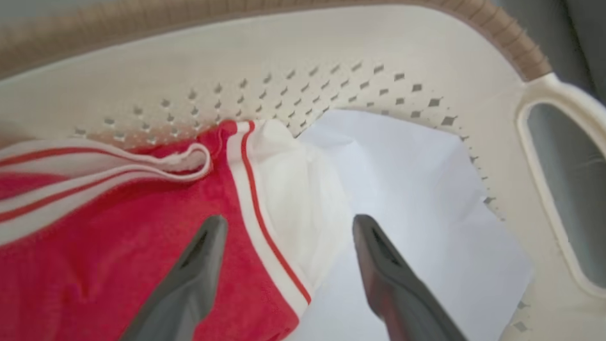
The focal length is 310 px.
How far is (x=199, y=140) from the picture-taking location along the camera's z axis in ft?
0.603

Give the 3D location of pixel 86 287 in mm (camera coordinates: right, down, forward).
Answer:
(-108, 58, 142)

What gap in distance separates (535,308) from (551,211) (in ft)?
0.169

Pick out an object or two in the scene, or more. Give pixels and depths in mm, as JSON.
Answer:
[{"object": "plain pale blue-white sheet", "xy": [416, 211], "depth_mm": 206}]

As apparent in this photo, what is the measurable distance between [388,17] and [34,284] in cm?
21.2

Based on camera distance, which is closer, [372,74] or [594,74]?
[372,74]

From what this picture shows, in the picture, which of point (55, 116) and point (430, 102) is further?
point (430, 102)

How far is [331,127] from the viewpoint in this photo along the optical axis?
219mm

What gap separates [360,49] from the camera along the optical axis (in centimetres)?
17.1

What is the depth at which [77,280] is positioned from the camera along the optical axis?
5.60 inches

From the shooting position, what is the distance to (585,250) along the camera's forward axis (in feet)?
1.166

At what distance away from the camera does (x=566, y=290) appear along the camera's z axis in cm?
14.9

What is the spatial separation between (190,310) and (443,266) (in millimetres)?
173

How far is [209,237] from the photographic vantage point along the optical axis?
0.091m

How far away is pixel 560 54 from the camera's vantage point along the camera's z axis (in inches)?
14.52

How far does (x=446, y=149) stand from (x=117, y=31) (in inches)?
6.80

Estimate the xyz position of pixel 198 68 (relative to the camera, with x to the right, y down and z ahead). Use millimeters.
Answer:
(-48, -47, 144)

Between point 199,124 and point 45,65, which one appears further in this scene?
point 199,124
